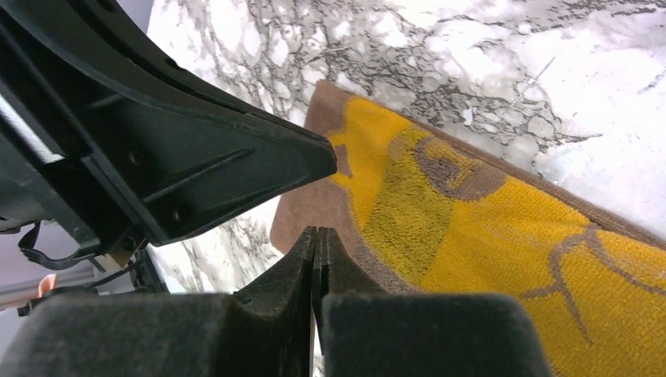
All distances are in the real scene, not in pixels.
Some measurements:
Input: How far from the spot at (x=623, y=320) is the spot at (x=129, y=122)? Tell me briefly.
Output: About 7.9 inches apart.
Input: does the spot at (x=459, y=134) exceed 3.6 inches in distance from the camera
(Y/N)
Output: Y
Input: Please report the distance between the lens and the spot at (x=623, y=320). Tell me briefly.
Output: About 4.9 inches.
Input: Measure the spot at (x=532, y=94) to the spot at (x=107, y=53), straight line. Tell me briefly.
Output: It's about 7.0 inches.
Input: What's the camera-distance offset of the spot at (x=347, y=198) beyond the spot at (x=107, y=53)? Tell me briefly.
Output: Just about 4.1 inches.
Input: What's the camera's distance to the spot at (x=532, y=94)? Tell me briefly.
Output: It's roughly 6.3 inches from the lens.
Input: From this vantage point, how far off is the spot at (x=547, y=25)? Tell me briefly.
Output: I'd say 6.1 inches.
Input: From this vantage point, how far off is the spot at (x=129, y=122)? Tell me briefly.
Output: It's 5.1 inches away.
